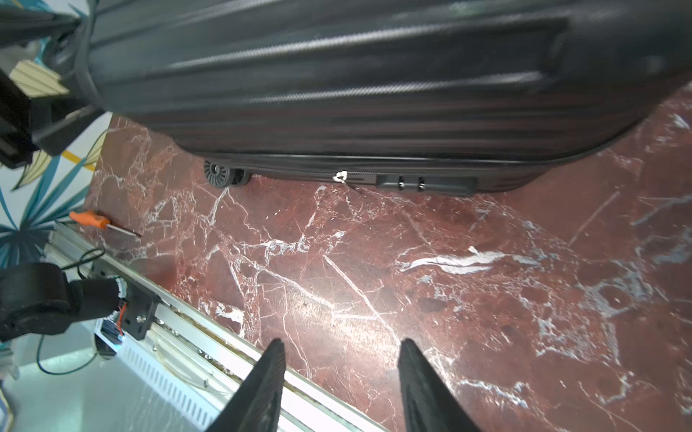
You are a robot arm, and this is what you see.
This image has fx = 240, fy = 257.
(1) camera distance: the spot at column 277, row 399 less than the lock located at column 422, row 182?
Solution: yes
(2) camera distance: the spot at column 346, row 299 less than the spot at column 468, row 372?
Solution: no
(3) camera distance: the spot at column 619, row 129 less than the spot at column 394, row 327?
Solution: yes
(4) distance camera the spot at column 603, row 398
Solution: In camera coordinates, the spot at column 603, row 398 has a depth of 204 mm.
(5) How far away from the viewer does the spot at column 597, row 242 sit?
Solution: From the viewpoint of this photo, the spot at column 597, row 242 is 219 mm away.
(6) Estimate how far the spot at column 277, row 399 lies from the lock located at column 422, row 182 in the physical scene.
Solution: The lock located at column 422, row 182 and the spot at column 277, row 399 are 166 mm apart.
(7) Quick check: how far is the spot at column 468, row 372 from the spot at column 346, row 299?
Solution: The 3D distance between the spot at column 468, row 372 and the spot at column 346, row 299 comes to 140 mm.
